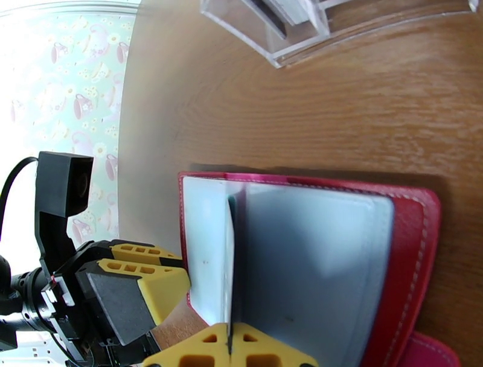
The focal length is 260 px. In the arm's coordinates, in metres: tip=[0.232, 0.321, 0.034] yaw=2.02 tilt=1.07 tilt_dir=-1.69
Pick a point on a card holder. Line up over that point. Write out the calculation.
Card holder: at (411, 253)
Spot straight below the gripper: (274, 316)
Gap right in the image ≈ 0.054 m
Gap up in the image ≈ 0.033 m
Image right, in the arm's axes = (cos(yaw), sin(yaw)) = (cos(2.02), sin(2.02)) = (-0.434, 0.901)
Image up, in the arm's axes = (-sin(yaw), cos(yaw)) = (-0.901, -0.434)
Move = gap right * image right + gap up * image up = 0.054 * (-0.434, 0.901) + 0.033 * (-0.901, -0.434) = (-0.053, 0.034) m
New position = tip + move = (0.232, 0.321) + (-0.053, 0.034) = (0.179, 0.355) m
Length of the move = sqrt((-0.053)^2 + 0.034^2) = 0.063 m
Lined up already (within 0.02 m)? 0.063 >= 0.02, so no
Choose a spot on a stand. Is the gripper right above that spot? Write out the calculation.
Stand: at (302, 27)
Spot straight below the gripper: (274, 316)
Gap right in the image ≈ 0.022 m
Gap up in the image ≈ 0.117 m
Image right, in the arm's axes = (cos(yaw), sin(yaw)) = (cos(2.02), sin(2.02)) = (-0.434, 0.901)
Image up, in the arm's axes = (-sin(yaw), cos(yaw)) = (-0.901, -0.434)
Move = gap right * image right + gap up * image up = 0.022 * (-0.434, 0.901) + 0.117 * (-0.901, -0.434) = (-0.115, -0.031) m
New position = tip + move = (0.232, 0.321) + (-0.115, -0.031) = (0.117, 0.290) m
Length of the move = sqrt((-0.115)^2 + (-0.031)^2) = 0.119 m
Lined up (within 0.02 m)? 0.119 >= 0.02, so no
